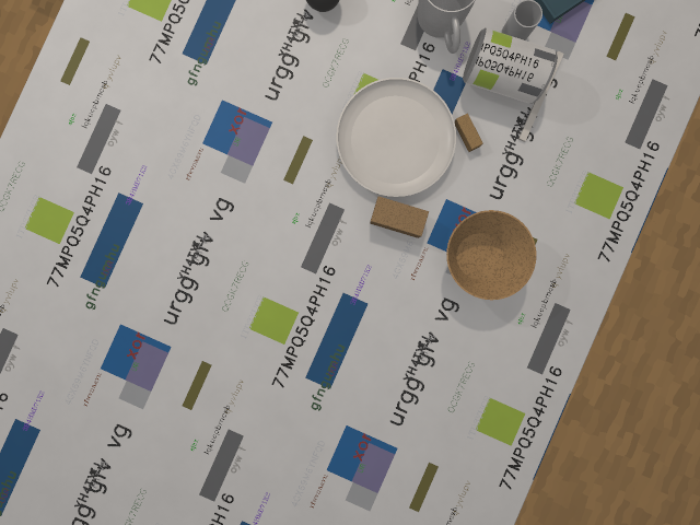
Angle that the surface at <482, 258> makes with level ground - 0 deg
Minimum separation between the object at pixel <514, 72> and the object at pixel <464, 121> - 3.9 cm
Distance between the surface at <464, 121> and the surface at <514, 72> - 9.0 cm
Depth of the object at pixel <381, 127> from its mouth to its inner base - 1.4 cm
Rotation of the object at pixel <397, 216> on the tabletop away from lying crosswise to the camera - 17 deg
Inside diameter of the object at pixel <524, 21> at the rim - 3.7 cm
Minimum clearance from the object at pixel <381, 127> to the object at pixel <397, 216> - 0.6 cm
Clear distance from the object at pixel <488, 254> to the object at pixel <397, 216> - 4.0 cm
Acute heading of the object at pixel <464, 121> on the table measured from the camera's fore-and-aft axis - 25 deg
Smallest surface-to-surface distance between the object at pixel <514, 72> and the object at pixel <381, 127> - 3.8 cm
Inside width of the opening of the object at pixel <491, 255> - 12.0 cm
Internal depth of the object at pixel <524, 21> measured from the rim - 5.0 cm
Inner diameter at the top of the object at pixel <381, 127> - 17.4 cm
